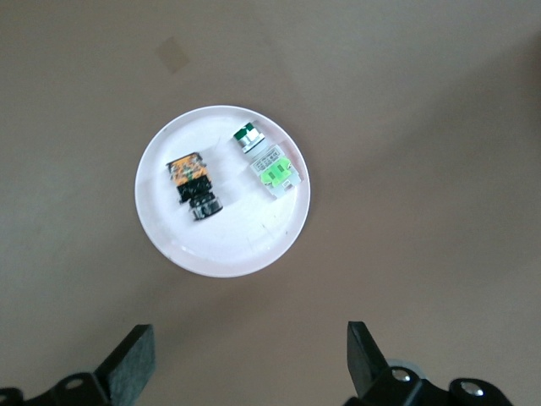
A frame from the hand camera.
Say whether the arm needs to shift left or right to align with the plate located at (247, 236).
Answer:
Left.
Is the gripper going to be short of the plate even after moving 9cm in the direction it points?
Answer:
Yes.
